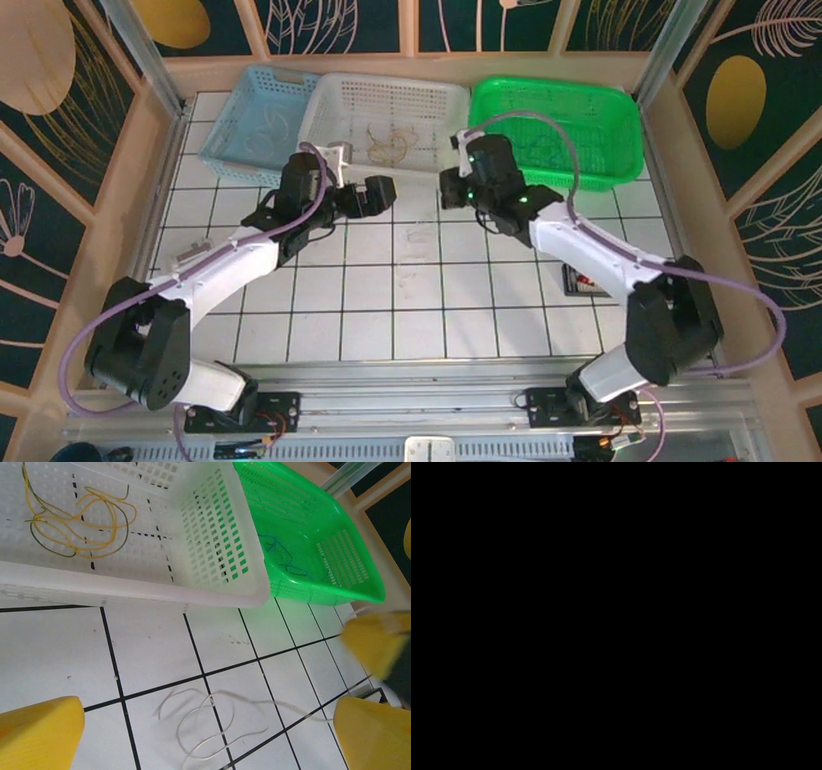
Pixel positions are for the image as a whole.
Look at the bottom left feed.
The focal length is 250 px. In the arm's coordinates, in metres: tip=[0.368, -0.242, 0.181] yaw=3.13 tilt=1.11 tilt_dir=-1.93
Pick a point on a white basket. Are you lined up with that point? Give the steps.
White basket: pixel (218, 546)
Where the gripper would land, going straight down: (94, 742)
Gap right in the image ~ 0.085 m
Gap up in the image ~ 0.219 m
Image right, in the arm's axes = (cos(yaw), sin(yaw)) = (cos(3.13), sin(3.13)) = (-1.000, 0.012)
Image up, in the arm's axes = (-sin(yaw), cos(yaw)) = (-0.012, -1.000)
Move = gap right * image right + gap up * image up = 0.085 * (-1.000, 0.012) + 0.219 * (-0.012, -1.000) = (-0.088, -0.218) m
Goal = tip + move = (0.368, -0.242) + (-0.088, -0.218) = (0.280, -0.460) m
Distance to move = sqrt((-0.088)**2 + (-0.218)**2) = 0.235 m
Lined up (within 0.02 m)? 0.235 >= 0.02, so no
